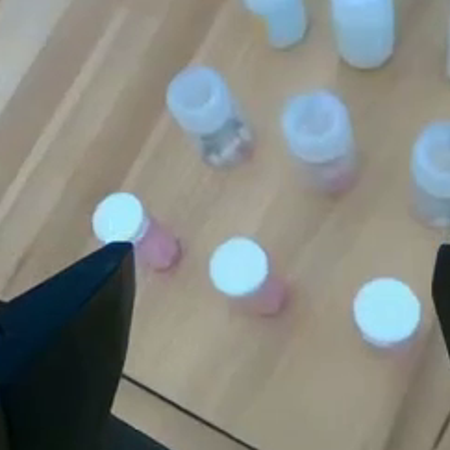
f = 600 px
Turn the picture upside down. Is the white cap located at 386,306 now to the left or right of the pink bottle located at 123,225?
Left

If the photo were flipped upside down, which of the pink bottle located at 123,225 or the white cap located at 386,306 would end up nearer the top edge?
The white cap

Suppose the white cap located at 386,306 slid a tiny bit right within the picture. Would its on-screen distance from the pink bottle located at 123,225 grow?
Yes

